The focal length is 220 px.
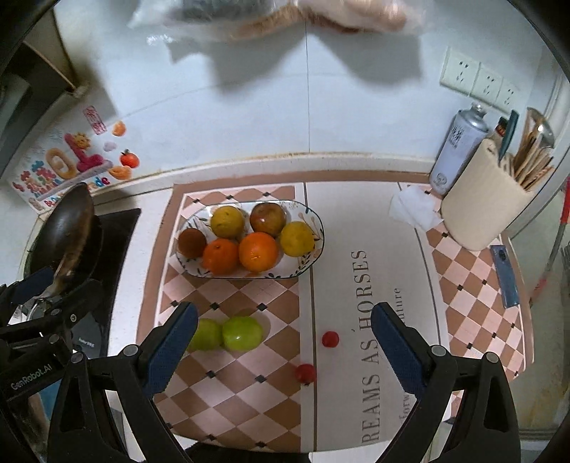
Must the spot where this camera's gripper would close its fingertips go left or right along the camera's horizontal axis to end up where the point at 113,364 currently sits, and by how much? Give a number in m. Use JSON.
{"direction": "left", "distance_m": 0.065}

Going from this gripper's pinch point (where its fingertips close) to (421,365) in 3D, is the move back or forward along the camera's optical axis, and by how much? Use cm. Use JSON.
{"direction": "back", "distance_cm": 7.0}

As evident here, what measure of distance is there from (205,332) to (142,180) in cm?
45.2

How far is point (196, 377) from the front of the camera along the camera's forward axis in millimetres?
299

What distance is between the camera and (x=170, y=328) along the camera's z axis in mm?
82

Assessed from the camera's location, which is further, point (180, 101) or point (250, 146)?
point (250, 146)

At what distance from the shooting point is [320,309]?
34.6 centimetres

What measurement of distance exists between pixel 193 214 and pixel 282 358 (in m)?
0.324

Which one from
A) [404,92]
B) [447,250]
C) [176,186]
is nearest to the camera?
[404,92]

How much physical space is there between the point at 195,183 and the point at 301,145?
0.915ft

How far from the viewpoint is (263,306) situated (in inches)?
14.05

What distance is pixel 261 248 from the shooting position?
1.113 feet

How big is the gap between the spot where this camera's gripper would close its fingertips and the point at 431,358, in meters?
0.088

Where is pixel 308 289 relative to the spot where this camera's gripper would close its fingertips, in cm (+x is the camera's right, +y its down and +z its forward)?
(4.1, 4.4, 23.6)

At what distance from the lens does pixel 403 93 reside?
310 mm

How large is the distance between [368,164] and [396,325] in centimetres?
47.6

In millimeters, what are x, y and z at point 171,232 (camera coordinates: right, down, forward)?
(-251, -21, 448)

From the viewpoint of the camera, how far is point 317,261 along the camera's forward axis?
0.387 metres

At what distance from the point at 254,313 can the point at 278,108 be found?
37.7 centimetres

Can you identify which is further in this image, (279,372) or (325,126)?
(325,126)

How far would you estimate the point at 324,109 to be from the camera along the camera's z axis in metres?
0.368

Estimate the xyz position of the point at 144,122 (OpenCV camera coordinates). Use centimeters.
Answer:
(-30.0, -25.7, 35.3)

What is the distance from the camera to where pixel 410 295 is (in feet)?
1.110

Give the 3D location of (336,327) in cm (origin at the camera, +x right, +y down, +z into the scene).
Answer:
(8.5, 13.7, 32.9)

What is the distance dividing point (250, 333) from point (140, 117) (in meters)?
0.475

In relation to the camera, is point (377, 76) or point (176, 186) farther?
point (176, 186)

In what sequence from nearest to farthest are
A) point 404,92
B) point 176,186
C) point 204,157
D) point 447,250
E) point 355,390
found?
point 355,390
point 404,92
point 447,250
point 204,157
point 176,186
